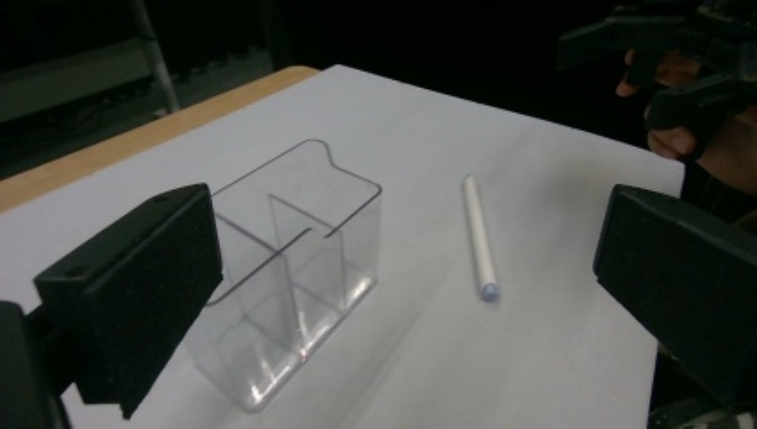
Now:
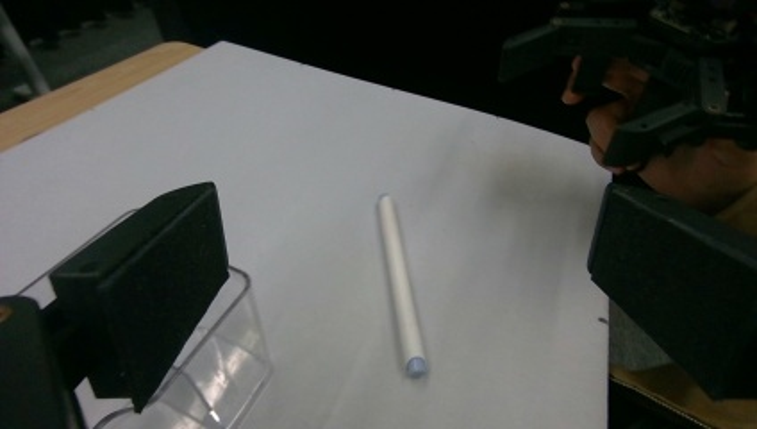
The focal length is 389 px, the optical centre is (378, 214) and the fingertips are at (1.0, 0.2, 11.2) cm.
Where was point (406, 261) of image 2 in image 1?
[485, 224]
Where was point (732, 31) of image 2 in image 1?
out of view
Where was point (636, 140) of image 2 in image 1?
[674, 103]
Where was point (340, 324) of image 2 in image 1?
[429, 260]
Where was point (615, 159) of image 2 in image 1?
[655, 122]
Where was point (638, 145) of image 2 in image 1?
[676, 107]
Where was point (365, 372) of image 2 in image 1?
[448, 292]
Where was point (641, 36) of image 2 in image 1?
[689, 30]
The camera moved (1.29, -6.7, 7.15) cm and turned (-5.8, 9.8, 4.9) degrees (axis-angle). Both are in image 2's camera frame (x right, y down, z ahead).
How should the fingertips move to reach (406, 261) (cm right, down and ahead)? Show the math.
In image 1: (485, 224)
Lens distortion: small
Without the rotation = (485, 224) rotated by (5.8, -9.8, -4.9) degrees = (415, 179)
Parallax in y = 179 - 261 = -82 px
Pixels from centre = 179 - 214 = -35 px
Depth = (focal length * move down - pixels from centre * move ahead) / parallax = (389 * (-6.7) - (-35) * 7.15) / (-82) = (-2606.3 - (-250.25)) / (-82) = -2356.05 / (-82) = 28.7 cm
Right of the camera = (x - centre x) * depth / focal length = (406 - 378) * 28.7 / 389 = 2.1 cm
Down from the camera = (y - centre y) * depth / focal length = (261 - 214) * 28.7 / 389 = 3.5 cm
From the fingertips = (right, down, depth) - fingertips = (2.1, 3.5, 28.7) - (1.0, 0.2, 11.2) = (1.1, 3.3, 17.5) cm
If I closed now, would that point be between the fingertips? no
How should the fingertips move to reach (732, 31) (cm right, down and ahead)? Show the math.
In image 1: out of view, so can't triangulate
Depth ≈ 20.1 cm
Right of the camera = (x - centre x) * depth / focal length = (732 - 378) * 20.1 / 389 = 18.3 cm
Down from the camera = (y - centre y) * depth / focal length = (31 - 214) * 20.1 / 389 = -9.5 cm
From the fingertips = (right, down, depth) - fingertips = (18.3, -9.5, 20.1) - (1.0, 0.2, 11.2) = (17.3, -9.7, 8.9) cm
If I closed now, would that point be between the fingertips? no
